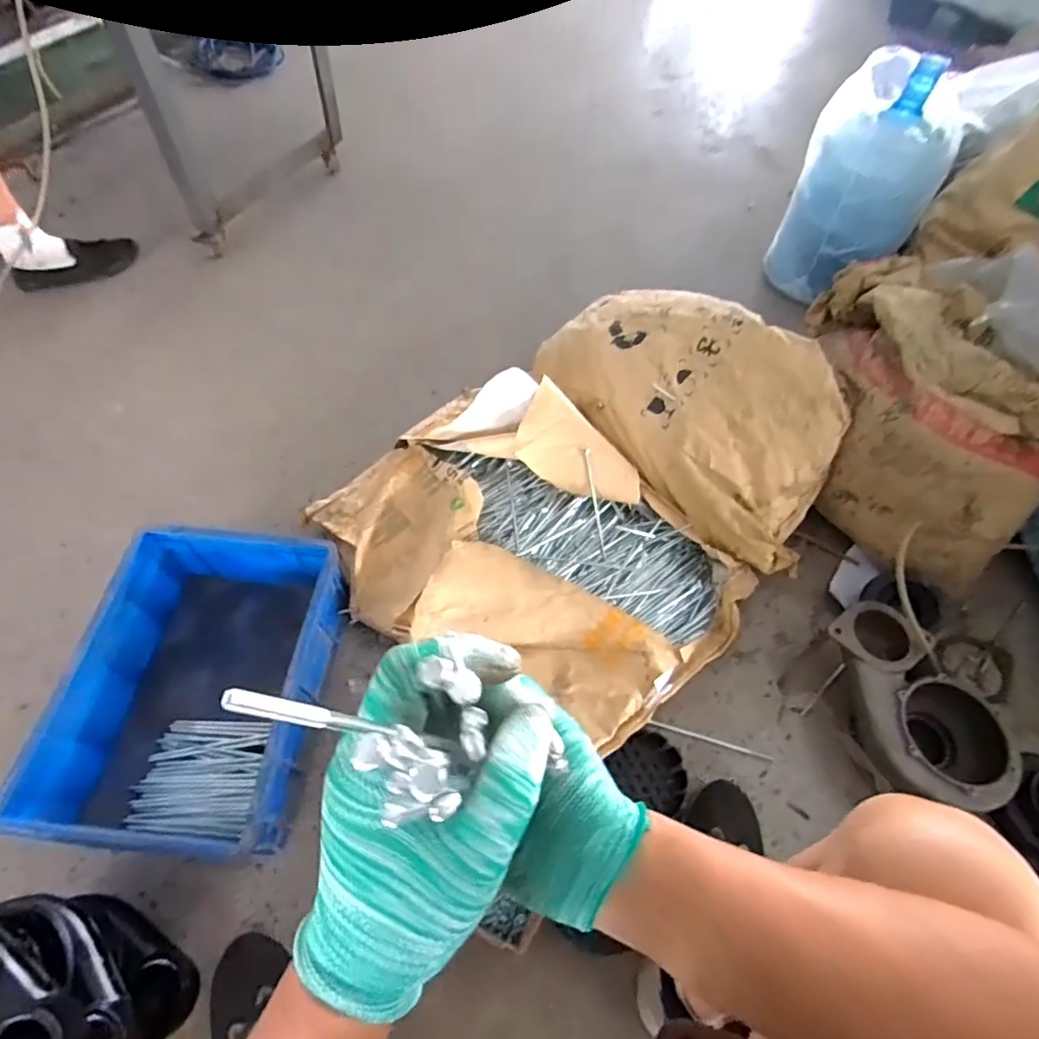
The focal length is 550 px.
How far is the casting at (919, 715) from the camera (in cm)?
79.9
